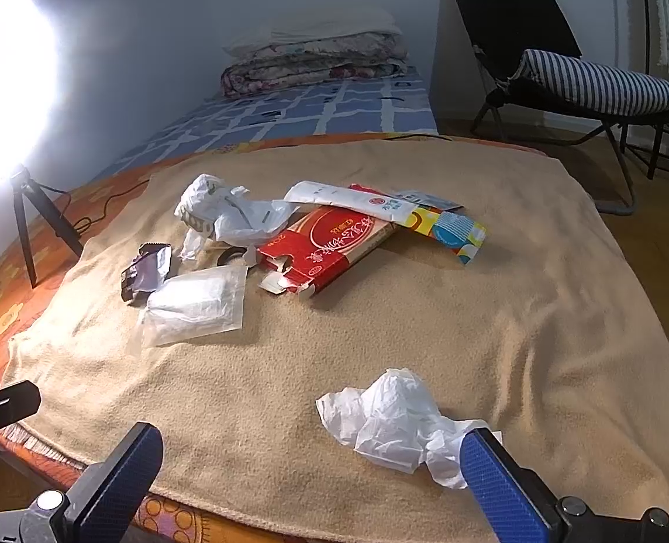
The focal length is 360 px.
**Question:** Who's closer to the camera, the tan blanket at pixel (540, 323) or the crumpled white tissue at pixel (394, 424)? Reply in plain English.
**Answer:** The crumpled white tissue sits closer.

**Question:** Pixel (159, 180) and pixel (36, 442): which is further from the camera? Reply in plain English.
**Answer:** That's pixel (159, 180).

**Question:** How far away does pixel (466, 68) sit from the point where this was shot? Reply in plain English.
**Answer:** Pixel (466, 68) sits about 1533 mm away.

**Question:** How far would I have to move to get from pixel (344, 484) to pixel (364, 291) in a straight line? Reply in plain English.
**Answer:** About 153 mm, straight-line.

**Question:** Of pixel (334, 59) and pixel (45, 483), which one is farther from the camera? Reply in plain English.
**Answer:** Pixel (334, 59).

